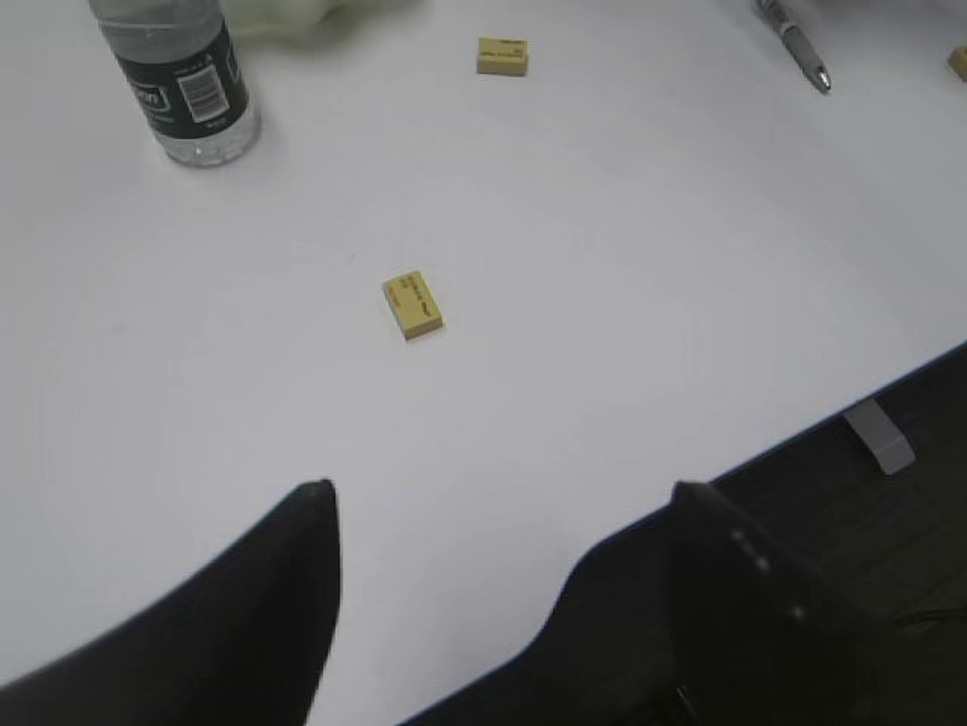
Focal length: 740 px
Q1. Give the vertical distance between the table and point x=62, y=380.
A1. 0.000 m

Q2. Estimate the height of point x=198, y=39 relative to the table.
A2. 0.080 m

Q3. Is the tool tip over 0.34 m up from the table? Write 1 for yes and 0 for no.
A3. 0

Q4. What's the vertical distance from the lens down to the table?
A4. 0.337 m

